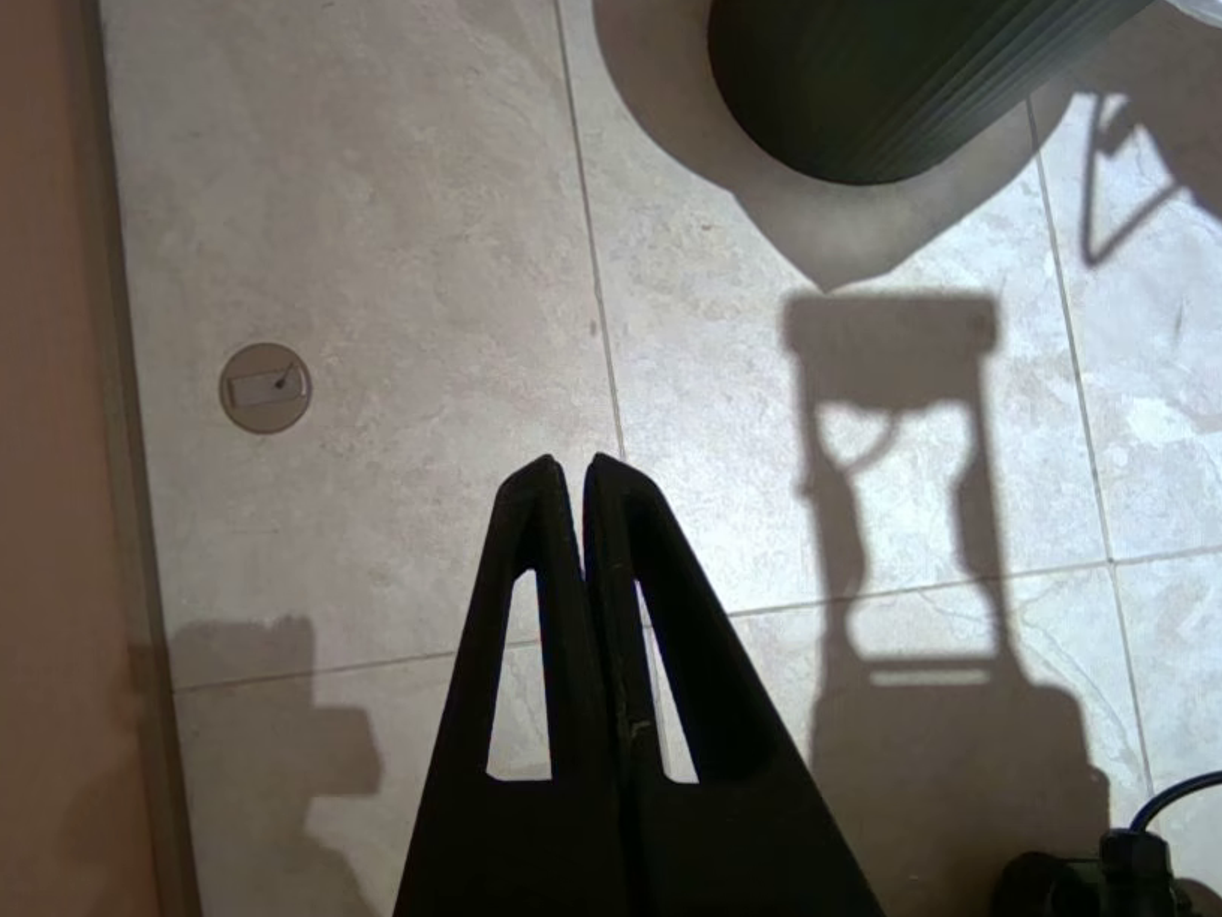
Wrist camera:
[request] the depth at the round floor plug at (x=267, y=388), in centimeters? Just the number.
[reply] 63.0
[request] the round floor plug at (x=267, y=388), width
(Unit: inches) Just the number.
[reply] 2.3
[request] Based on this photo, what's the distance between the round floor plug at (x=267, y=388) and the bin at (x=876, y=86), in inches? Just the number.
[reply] 15.5
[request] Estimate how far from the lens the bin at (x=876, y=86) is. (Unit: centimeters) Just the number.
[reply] 52.1
